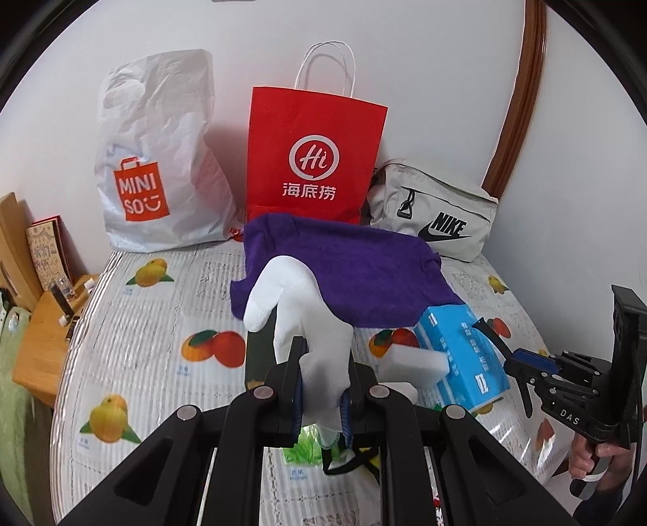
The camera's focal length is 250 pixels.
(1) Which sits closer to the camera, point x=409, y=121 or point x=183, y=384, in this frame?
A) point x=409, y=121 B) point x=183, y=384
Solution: B) point x=183, y=384
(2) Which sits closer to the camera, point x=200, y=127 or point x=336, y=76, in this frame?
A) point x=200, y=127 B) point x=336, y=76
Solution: A) point x=200, y=127
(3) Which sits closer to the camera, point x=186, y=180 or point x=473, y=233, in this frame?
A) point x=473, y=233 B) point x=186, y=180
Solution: B) point x=186, y=180
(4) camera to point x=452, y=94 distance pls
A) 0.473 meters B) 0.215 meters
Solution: A) 0.473 meters
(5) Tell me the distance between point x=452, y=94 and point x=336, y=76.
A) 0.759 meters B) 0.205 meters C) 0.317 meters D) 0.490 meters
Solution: C) 0.317 meters
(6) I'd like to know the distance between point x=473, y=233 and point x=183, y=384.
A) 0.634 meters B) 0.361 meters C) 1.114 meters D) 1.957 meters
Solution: A) 0.634 meters
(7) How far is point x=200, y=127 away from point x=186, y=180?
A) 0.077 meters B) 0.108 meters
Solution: A) 0.077 meters
